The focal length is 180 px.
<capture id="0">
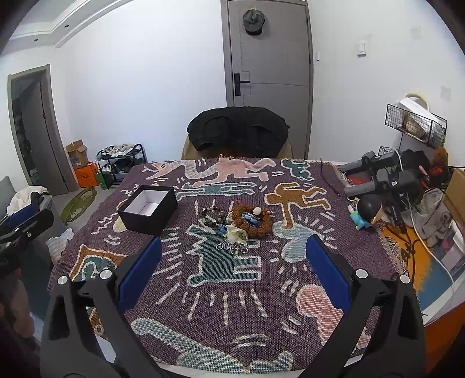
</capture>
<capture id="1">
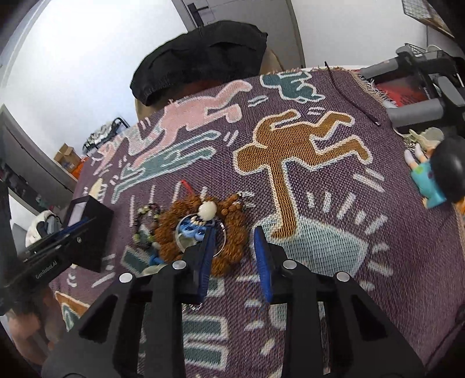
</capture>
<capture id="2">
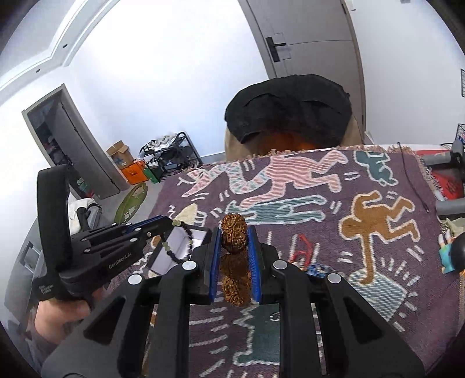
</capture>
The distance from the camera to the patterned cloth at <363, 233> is 247 mm.
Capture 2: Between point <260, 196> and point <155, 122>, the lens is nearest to point <260, 196>.
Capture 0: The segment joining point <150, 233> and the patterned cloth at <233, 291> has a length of 227 mm.
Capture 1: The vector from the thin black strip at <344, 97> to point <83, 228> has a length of 474 mm.
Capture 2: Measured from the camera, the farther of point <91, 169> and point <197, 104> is point <91, 169>.
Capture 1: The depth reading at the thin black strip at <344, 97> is 233 mm.
